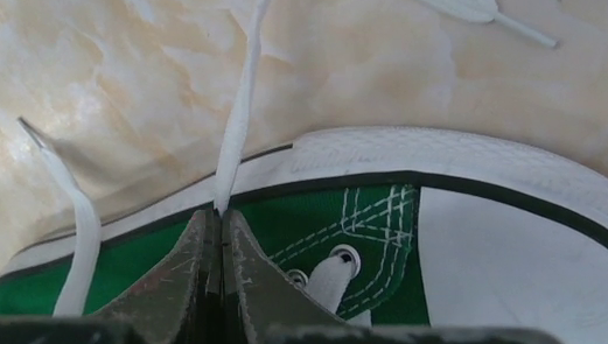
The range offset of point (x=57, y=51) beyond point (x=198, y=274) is 3.4 in.
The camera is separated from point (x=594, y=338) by 5.1 in.
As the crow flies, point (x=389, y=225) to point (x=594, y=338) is 2.1 in.
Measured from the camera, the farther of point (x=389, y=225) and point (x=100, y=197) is point (x=100, y=197).
